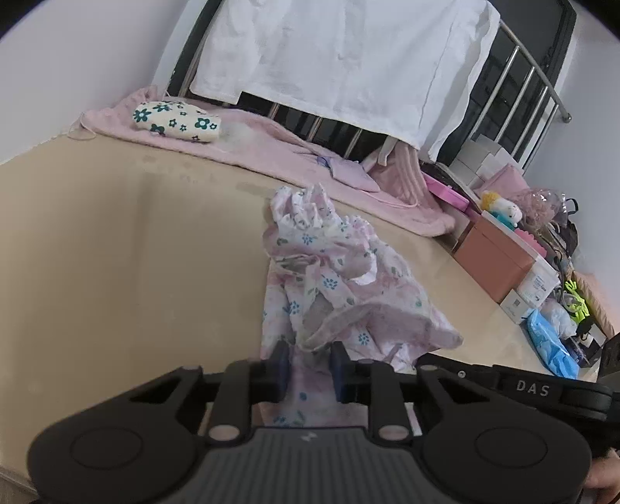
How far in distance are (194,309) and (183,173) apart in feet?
0.876

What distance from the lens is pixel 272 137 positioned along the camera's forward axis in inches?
27.45

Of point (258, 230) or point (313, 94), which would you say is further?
point (313, 94)

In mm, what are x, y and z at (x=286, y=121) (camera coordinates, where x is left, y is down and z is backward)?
(68, -457, -729)

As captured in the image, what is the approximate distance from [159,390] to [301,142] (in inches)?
29.82

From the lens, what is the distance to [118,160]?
0.293 meters

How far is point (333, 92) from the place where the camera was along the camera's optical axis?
64.6 centimetres

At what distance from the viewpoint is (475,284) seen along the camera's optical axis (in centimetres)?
55.1

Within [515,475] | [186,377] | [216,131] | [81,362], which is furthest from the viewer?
[216,131]

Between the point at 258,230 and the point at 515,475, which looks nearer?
the point at 515,475

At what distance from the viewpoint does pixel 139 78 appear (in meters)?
0.509

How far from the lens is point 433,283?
1.459 ft

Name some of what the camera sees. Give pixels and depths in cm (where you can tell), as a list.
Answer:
- folded flower-print cloth (176, 121): 40.2 cm
- beige table (128, 248): 19.3 cm
- blue bag (550, 345)
- pink blanket (295, 155)

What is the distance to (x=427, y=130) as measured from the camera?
2.449 feet

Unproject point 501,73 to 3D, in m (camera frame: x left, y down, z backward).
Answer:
(-0.713, -0.782, -0.682)

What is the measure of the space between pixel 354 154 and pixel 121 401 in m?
0.902

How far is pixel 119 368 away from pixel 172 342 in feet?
0.129

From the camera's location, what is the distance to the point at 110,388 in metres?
0.111
